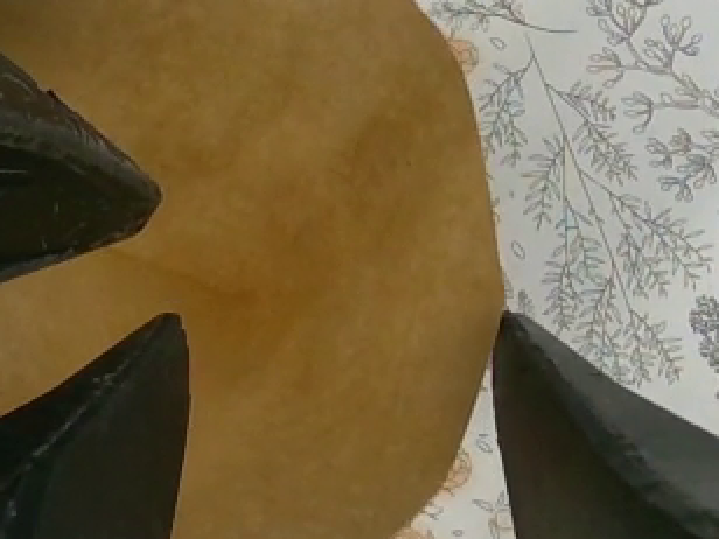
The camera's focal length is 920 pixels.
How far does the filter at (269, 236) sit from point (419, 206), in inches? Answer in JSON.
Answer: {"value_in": 1.3}
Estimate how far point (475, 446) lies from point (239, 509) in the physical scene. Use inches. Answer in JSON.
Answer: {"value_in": 9.1}
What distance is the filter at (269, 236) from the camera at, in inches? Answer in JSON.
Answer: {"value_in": 6.9}
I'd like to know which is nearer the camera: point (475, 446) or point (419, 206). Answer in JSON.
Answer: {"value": "point (419, 206)"}
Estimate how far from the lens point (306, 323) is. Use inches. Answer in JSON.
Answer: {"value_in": 6.8}
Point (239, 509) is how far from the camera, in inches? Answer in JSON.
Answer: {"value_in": 5.8}
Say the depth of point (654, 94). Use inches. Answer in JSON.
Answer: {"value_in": 15.6}
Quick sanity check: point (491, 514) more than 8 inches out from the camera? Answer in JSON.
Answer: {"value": true}
